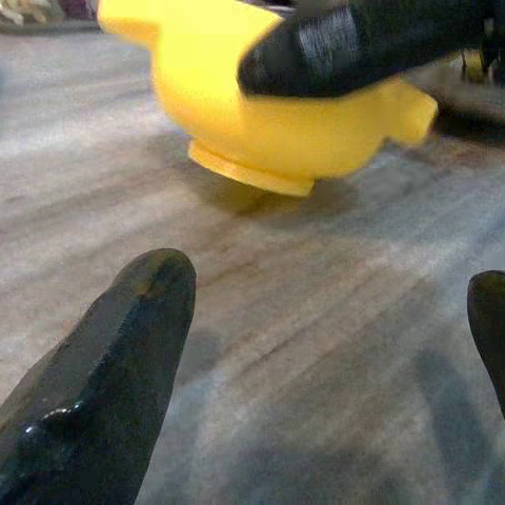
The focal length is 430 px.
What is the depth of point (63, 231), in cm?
16.3
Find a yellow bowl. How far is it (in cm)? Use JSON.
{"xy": [274, 144], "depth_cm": 15.0}
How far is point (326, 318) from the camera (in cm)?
15.0
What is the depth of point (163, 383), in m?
0.080
